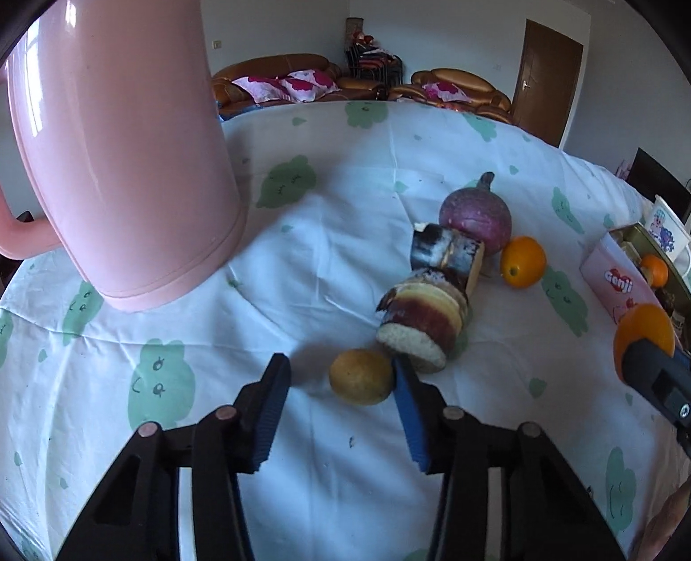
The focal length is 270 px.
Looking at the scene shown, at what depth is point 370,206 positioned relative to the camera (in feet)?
0.699

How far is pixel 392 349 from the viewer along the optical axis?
11.3 cm

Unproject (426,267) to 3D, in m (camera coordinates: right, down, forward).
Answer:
(0.043, -0.007, 0.142)

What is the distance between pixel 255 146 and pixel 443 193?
0.180 meters

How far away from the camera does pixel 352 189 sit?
0.736 ft

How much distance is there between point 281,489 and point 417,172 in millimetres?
258

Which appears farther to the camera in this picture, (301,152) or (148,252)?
(301,152)

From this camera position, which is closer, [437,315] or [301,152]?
[437,315]

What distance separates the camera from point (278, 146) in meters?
0.226

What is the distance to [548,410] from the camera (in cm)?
10.5

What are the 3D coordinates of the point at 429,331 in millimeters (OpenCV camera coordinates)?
(34, 20, 105)

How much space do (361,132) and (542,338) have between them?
0.229 meters

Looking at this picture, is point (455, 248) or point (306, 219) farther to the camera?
point (306, 219)

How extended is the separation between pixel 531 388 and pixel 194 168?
0.224 m

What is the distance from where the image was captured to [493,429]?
0.224ft

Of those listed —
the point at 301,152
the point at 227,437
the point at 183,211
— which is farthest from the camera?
the point at 301,152

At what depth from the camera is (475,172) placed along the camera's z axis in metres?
0.246

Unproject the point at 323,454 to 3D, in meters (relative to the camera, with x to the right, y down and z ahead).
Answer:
(-0.009, 0.071, 0.095)

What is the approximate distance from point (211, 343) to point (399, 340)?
0.306ft

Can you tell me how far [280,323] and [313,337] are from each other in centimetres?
2.0

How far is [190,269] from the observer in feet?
0.482

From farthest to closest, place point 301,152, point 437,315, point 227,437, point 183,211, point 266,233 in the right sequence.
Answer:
point 301,152
point 266,233
point 183,211
point 437,315
point 227,437

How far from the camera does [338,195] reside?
0.217 metres
